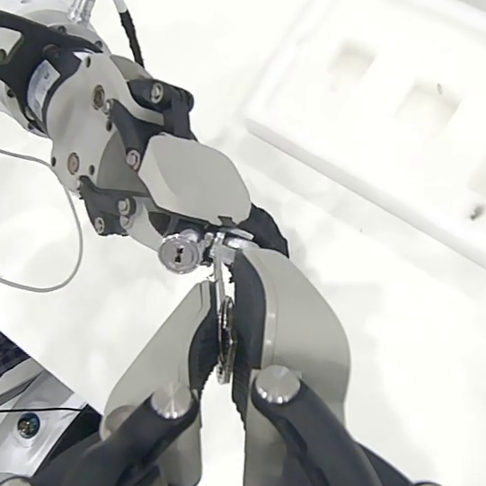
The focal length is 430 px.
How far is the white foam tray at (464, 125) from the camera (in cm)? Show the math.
Actual span ≈ 22.0 cm
Edges: (377, 204), (485, 14)
Span in the image = √((485 - 377)² + (204 - 14)²) = 219 px
Distance from the camera = focal length · actual span / span in the image = 430 · 22.0 / 219 = 43.2 cm
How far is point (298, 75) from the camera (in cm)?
45.3
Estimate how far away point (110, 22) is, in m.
0.534
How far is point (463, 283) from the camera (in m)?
0.431
